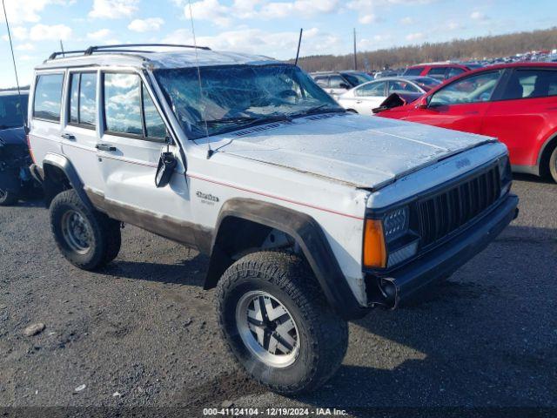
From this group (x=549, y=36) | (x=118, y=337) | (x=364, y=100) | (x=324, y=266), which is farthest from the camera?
(x=549, y=36)

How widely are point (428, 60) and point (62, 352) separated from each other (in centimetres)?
7144

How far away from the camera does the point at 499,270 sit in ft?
14.3

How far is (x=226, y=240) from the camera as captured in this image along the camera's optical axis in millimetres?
3143

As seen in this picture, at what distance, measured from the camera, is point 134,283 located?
463 cm

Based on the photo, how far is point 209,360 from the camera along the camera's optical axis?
3.35 m

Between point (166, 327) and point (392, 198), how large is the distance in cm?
219

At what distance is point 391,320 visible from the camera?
12.1ft

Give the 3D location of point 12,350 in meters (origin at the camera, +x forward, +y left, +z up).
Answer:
(3.64, 1.97, -1.05)

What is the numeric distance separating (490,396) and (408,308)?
1.09 meters

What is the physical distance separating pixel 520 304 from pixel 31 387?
3.53m

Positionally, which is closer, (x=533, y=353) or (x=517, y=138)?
(x=533, y=353)

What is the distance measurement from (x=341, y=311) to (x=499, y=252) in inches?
112

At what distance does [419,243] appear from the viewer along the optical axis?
8.93 ft

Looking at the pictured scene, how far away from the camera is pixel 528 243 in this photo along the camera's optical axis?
16.0 feet

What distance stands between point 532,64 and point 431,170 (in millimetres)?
4801

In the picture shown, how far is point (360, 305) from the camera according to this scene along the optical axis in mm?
2547

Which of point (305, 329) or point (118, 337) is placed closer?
point (305, 329)

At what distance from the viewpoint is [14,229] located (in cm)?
662

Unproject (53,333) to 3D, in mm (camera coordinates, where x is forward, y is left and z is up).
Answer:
(3826, 1758, -969)

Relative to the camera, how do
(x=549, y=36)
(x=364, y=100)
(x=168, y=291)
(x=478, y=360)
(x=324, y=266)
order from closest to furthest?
(x=324, y=266) → (x=478, y=360) → (x=168, y=291) → (x=364, y=100) → (x=549, y=36)

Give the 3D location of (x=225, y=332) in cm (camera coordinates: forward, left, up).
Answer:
(309, 33, -78)
